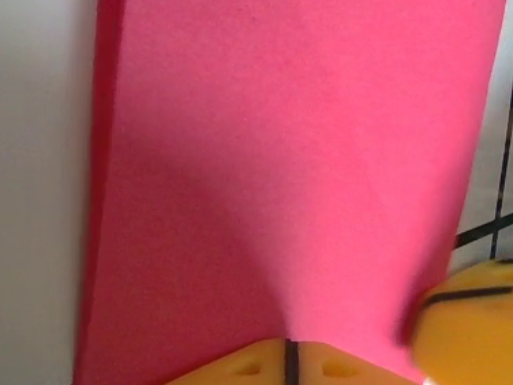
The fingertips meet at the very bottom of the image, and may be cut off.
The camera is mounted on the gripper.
Operator: Is the pink sheet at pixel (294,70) within a radius of 3 inches around the gripper fingertips? Answer yes or no.
Robot: yes
